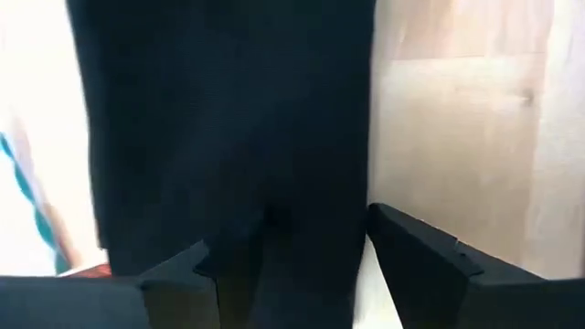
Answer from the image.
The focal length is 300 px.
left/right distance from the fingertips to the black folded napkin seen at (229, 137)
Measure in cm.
3.7 centimetres to the left
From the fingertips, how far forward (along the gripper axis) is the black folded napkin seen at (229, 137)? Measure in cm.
2.1 centimetres
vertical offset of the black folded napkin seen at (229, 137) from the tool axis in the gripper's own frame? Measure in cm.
2.6 centimetres up
